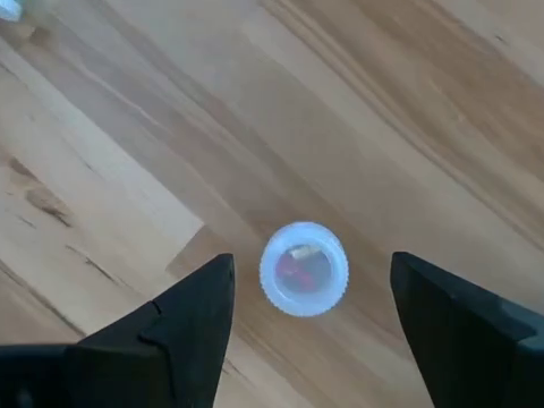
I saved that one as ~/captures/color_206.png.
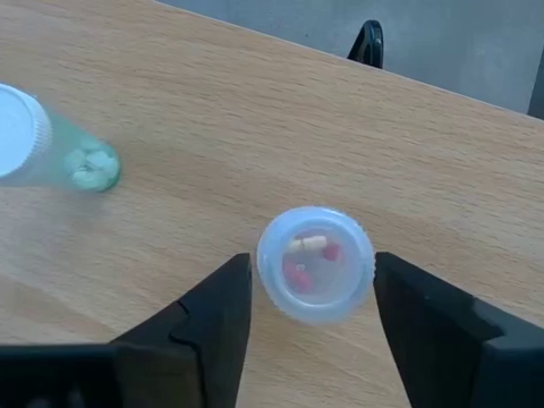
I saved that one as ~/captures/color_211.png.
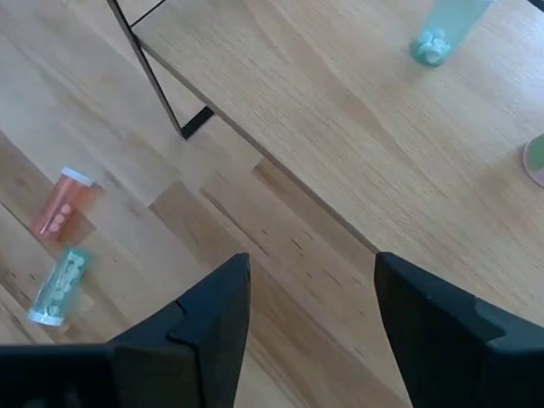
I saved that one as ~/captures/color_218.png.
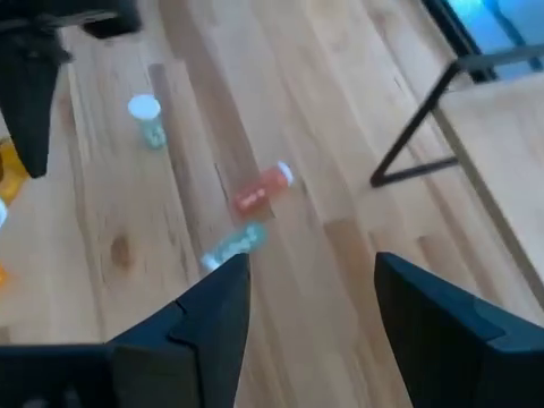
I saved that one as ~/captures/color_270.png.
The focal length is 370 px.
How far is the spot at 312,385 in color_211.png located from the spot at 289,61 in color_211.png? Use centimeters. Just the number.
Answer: 14.4
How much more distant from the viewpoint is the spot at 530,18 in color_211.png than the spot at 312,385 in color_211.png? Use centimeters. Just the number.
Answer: 96.7
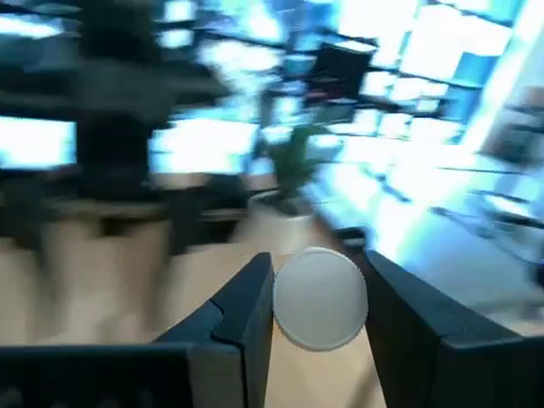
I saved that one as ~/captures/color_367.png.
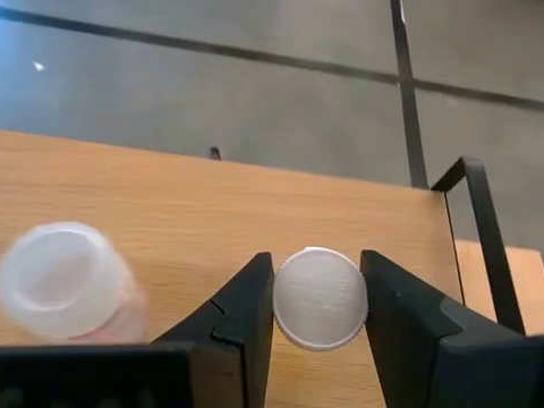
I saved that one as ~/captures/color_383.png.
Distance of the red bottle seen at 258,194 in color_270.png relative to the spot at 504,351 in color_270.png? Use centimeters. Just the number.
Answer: 33.8
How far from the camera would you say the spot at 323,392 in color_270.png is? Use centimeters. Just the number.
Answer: 31.8
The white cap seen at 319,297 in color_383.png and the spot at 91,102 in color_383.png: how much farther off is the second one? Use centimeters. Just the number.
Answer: 122.9
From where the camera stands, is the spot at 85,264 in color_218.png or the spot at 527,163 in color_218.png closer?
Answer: spot at 527,163 in color_218.png
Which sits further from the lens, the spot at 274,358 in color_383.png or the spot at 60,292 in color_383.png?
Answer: spot at 274,358 in color_383.png
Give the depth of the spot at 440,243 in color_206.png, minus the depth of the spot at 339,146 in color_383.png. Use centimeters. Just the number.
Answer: -125.5
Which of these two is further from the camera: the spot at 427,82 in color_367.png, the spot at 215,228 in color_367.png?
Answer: spot at 427,82 in color_367.png
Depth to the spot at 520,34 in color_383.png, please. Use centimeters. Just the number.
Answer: 199.5
